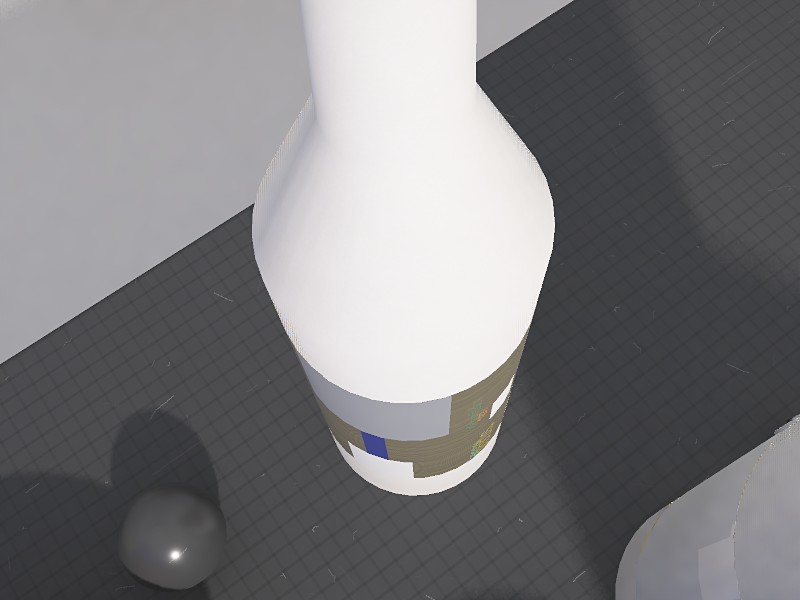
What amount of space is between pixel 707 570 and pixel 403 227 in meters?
0.14

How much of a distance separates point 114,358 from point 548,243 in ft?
0.85

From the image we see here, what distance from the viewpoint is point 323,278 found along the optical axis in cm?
19.9

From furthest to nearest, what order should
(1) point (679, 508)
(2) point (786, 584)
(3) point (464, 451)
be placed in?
(3) point (464, 451), (1) point (679, 508), (2) point (786, 584)

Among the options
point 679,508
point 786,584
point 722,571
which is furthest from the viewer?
point 679,508

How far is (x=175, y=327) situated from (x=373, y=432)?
0.543ft

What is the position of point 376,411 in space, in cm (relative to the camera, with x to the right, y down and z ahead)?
(-0.7, 3.2, 25.6)

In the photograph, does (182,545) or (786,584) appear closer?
(786,584)

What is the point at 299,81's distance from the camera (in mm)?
1204

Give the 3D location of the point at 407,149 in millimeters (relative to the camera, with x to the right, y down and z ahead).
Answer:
(1, -28, 165)

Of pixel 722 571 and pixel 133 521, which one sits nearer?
pixel 722 571

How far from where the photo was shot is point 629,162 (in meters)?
0.44

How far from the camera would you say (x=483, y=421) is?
299 millimetres

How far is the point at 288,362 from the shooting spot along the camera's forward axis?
408mm

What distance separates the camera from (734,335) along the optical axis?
1.330 ft

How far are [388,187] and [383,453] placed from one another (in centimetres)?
15.5

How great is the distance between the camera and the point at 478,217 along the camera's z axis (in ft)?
0.62

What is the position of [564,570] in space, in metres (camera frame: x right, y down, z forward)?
(0.068, 0.112, 0.370)

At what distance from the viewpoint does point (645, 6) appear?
475mm

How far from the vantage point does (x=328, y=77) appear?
152 mm

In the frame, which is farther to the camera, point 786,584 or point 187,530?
point 187,530

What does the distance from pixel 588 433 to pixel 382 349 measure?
0.681 feet
